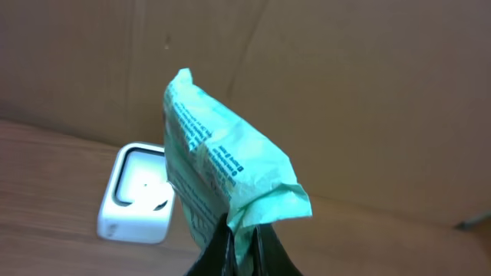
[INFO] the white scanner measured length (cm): 14.6
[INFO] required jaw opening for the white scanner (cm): 9.2
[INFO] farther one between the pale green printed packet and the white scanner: white scanner
